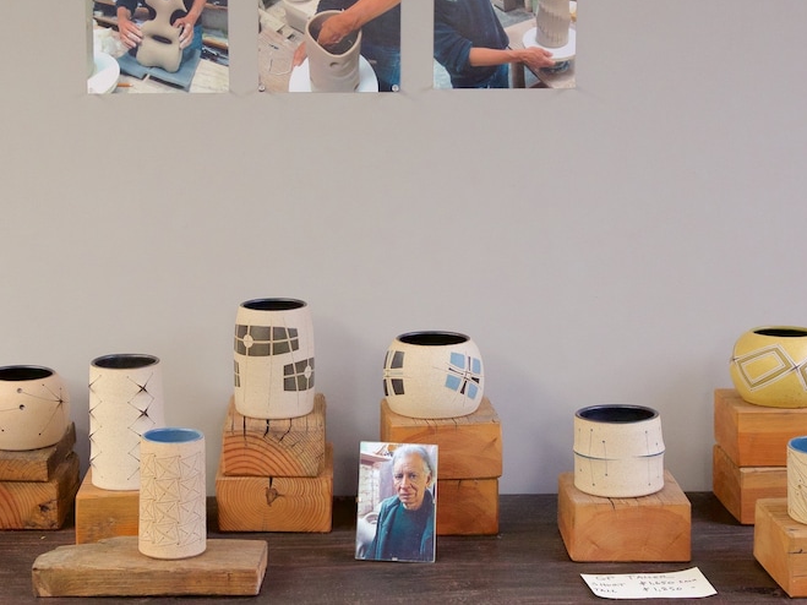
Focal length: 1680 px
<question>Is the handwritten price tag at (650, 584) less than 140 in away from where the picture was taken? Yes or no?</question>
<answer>yes</answer>
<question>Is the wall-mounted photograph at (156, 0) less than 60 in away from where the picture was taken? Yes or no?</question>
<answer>no</answer>
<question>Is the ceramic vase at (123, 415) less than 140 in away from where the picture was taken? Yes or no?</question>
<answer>yes</answer>
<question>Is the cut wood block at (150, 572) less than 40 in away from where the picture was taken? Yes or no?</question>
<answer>no</answer>
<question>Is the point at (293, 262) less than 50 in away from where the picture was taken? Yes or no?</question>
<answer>no</answer>
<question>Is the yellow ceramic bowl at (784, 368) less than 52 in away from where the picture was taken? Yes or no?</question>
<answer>no</answer>
